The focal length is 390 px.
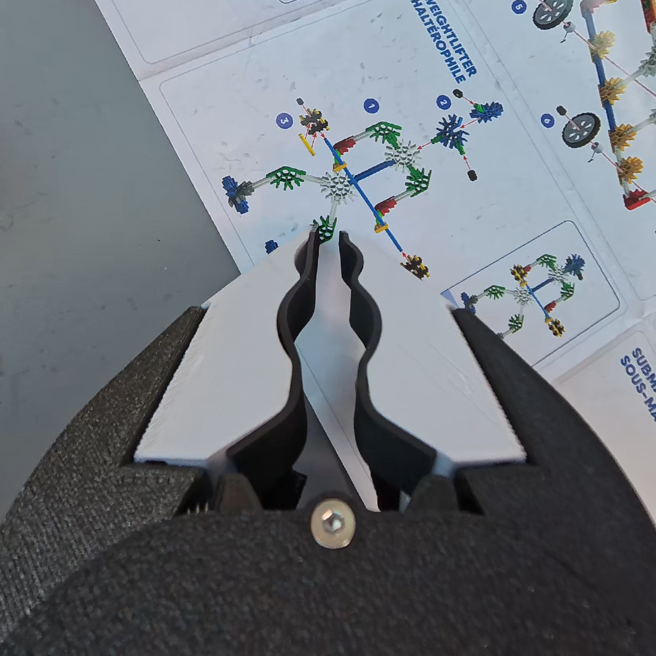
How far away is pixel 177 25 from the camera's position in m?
0.145

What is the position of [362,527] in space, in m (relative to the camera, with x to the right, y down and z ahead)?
(0.005, 0.025, 0.056)

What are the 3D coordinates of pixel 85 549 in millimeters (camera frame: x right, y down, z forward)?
(-33, 29, 58)

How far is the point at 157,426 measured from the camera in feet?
0.236

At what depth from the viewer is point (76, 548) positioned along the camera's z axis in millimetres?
58

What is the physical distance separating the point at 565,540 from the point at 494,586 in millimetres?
15

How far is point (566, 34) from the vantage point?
160 millimetres

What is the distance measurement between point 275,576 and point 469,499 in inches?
1.20

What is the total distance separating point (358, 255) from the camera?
0.116 m

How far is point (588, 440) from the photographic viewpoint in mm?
69

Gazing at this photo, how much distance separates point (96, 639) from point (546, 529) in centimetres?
5.7

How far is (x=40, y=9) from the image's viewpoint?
13.8 cm

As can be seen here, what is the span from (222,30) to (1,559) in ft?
0.589

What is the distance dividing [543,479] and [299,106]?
153mm

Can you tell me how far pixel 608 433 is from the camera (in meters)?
0.170

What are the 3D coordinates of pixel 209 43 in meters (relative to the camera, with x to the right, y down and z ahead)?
(-0.049, -0.119, 0.147)

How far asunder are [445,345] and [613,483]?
0.118 feet

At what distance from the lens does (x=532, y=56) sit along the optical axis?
16.2 cm
